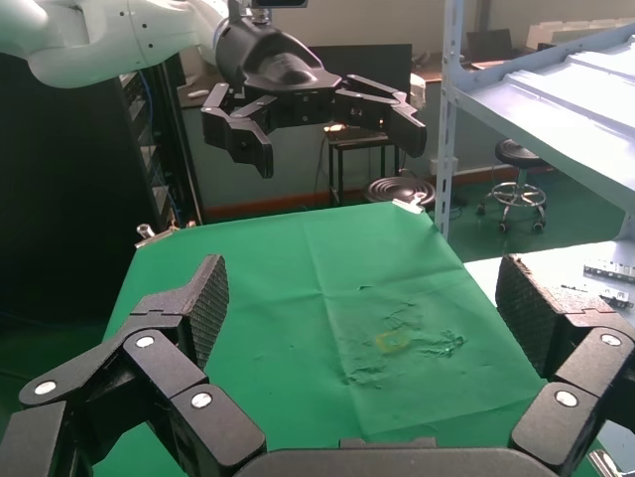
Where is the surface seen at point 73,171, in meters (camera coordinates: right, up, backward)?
(-0.858, 0.236, -1.566)

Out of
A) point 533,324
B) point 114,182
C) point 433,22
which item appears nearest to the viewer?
point 533,324

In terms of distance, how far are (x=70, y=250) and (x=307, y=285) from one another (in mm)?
1395

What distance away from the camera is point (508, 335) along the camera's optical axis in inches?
22.12

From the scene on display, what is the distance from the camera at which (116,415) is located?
0.318 feet

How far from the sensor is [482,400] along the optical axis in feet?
1.593

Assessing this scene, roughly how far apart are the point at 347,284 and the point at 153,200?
1215mm

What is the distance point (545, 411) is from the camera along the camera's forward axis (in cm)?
7.4

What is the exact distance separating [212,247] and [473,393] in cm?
50.3

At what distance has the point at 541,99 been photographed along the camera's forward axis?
1.861 ft

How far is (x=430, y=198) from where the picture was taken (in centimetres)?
175.7

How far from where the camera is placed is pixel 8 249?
168.5cm

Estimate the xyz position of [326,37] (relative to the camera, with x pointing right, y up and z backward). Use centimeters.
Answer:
(5.1, 103.5, -223.2)

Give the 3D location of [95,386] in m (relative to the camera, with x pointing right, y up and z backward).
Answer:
(-0.047, -0.032, -0.094)

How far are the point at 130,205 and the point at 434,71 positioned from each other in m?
1.596

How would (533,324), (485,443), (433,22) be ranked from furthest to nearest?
(433,22), (485,443), (533,324)

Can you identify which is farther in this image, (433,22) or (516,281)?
(433,22)

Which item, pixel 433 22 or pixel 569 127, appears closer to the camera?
pixel 569 127

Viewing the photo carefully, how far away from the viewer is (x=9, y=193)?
1573 millimetres

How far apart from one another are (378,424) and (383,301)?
20.3 centimetres

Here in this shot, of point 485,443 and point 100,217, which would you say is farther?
point 100,217

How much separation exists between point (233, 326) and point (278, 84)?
1.260 ft

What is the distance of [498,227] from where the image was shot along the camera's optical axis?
2.308m
